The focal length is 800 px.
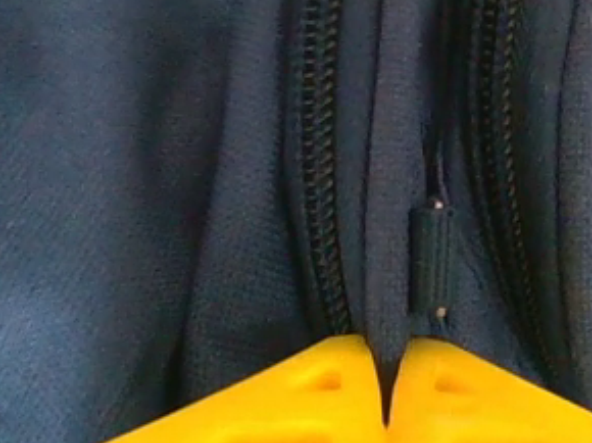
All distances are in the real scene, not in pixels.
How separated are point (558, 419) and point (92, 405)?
0.055 metres

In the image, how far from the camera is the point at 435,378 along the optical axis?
0.082m

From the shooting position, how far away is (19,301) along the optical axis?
97mm

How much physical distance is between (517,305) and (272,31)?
4.8 cm

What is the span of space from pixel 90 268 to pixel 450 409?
47 mm

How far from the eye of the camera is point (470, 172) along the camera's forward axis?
10.2 cm

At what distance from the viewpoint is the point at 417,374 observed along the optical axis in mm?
82

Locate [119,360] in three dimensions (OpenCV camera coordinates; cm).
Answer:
(-2.1, 1.6, 10.1)

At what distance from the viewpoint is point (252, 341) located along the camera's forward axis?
3.91 inches

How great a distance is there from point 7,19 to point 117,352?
42 mm

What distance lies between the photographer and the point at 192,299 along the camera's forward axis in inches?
3.95

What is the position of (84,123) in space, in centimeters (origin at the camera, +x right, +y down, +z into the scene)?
(-2.5, -1.2, 9.9)

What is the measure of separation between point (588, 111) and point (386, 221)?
0.030 m

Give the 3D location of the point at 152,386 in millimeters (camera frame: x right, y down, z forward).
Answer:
(-17, 20, 104)

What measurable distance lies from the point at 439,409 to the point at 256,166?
0.120ft

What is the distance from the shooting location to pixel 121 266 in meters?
0.101

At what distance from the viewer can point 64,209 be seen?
0.098 metres

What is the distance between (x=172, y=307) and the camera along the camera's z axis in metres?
0.105
